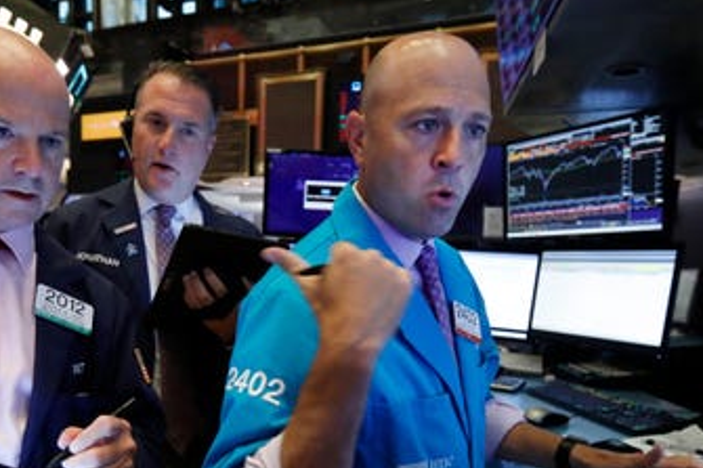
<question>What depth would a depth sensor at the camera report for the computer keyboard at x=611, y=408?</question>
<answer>Somewhere near 4.8 feet.</answer>
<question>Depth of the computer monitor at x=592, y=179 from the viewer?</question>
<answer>Roughly 5.9 feet from the viewpoint.</answer>
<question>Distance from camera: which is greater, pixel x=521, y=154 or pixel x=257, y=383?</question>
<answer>The farther one is pixel x=521, y=154.</answer>
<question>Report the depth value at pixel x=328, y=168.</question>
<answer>I'd say 7.7 feet.</answer>
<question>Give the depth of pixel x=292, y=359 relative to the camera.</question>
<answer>About 2.8 feet.</answer>
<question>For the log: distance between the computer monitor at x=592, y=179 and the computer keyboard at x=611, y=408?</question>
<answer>Just about 2.1 feet.</answer>
